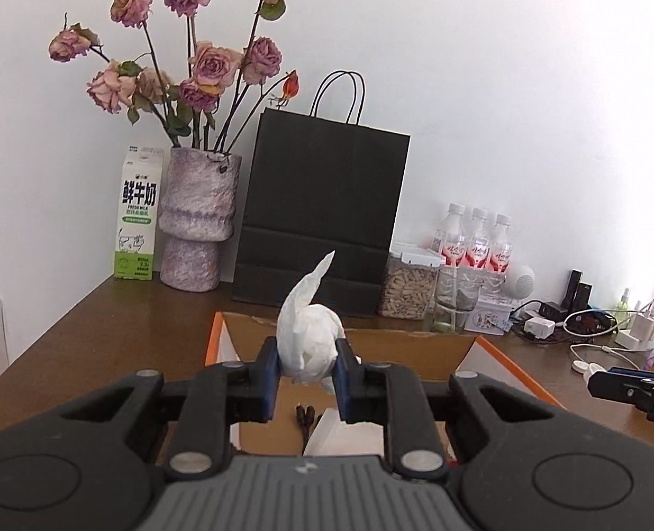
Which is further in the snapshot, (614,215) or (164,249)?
(614,215)

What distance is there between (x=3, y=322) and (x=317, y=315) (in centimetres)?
97.6

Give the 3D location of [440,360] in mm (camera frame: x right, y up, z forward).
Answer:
(146, -122, 485)

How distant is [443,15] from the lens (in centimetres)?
69.0

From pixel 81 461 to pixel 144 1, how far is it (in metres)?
0.613

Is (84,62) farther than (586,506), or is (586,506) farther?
(84,62)

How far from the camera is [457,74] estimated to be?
2.386 ft

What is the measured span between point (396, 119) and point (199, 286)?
0.489 metres

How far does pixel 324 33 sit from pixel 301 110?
16.7 cm

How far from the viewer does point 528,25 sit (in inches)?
28.24

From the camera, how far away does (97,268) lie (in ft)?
2.354

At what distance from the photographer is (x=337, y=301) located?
684mm

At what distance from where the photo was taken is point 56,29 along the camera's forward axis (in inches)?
22.60

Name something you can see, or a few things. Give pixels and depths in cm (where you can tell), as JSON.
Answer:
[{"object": "black paper bag", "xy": [319, 219], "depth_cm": 65.1}, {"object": "crumpled white tissue", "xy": [308, 340], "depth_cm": 12.0}, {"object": "open cardboard box", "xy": [417, 351], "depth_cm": 47.4}, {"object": "milk carton", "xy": [137, 219], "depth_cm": 61.9}, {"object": "dark cable plug", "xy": [306, 417]}]

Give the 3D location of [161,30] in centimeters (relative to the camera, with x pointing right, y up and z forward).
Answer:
(-31.8, 45.6, 62.1)

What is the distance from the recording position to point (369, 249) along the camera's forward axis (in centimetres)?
67.1

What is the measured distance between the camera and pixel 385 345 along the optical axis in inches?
18.23

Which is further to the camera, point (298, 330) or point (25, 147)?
point (25, 147)
